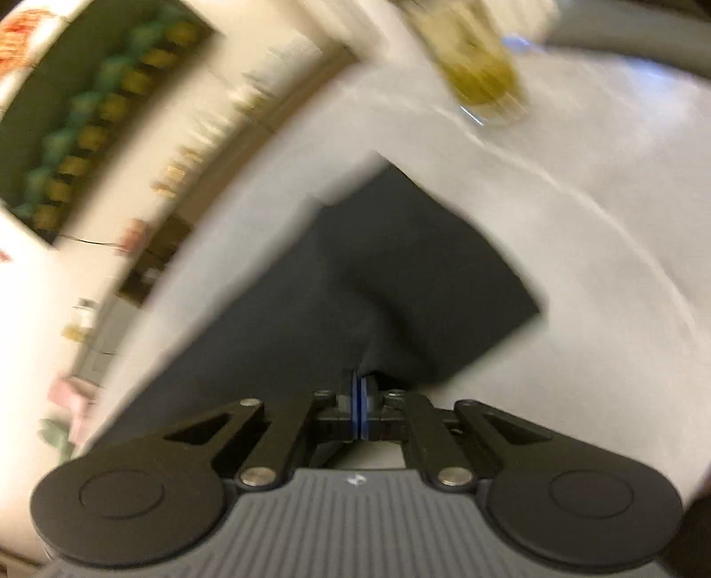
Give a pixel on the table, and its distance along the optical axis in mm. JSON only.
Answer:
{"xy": [600, 231], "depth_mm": 148}

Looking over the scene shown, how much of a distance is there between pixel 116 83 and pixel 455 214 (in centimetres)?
182.4

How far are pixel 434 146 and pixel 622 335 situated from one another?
0.233 meters

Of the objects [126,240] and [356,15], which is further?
[126,240]

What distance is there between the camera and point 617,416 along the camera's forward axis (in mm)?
106

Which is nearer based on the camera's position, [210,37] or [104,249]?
[210,37]

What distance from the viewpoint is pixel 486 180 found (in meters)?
0.220

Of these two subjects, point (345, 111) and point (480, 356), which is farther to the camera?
point (345, 111)

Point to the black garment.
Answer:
(391, 276)

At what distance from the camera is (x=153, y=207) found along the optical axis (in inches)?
61.30

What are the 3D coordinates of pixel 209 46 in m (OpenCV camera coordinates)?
(-0.764, -1.314, 1.217)

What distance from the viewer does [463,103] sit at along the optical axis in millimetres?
244

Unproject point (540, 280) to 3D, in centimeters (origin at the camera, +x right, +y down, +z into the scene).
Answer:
(10.0, -1.0, 16.1)

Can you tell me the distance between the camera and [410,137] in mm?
313

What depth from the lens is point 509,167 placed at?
0.699 ft

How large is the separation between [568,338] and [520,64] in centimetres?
32.3

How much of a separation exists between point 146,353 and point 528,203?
0.596 meters

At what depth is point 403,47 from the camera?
1365mm

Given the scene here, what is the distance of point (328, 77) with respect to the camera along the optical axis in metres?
1.359
